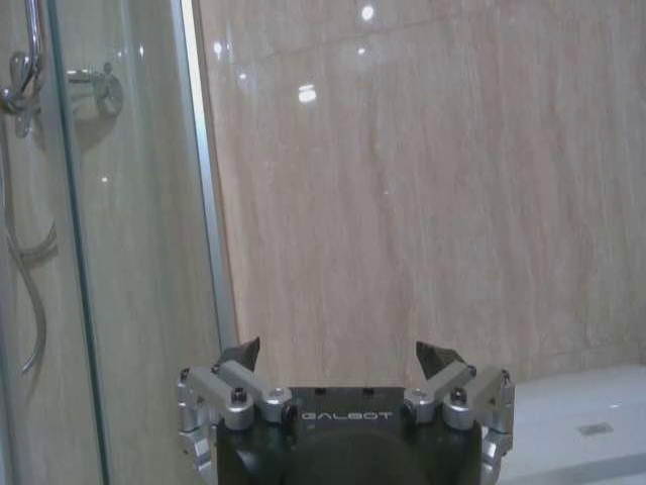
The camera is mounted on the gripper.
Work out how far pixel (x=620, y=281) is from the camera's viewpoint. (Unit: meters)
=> about 0.714 m
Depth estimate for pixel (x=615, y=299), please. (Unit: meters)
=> about 0.715 m
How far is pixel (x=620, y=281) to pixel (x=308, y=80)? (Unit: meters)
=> about 0.759 m
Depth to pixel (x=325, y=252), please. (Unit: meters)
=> about 0.718 m
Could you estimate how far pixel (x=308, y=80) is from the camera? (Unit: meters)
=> about 0.718 m
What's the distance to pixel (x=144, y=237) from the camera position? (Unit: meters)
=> about 0.718 m
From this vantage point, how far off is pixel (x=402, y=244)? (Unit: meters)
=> about 0.715 m
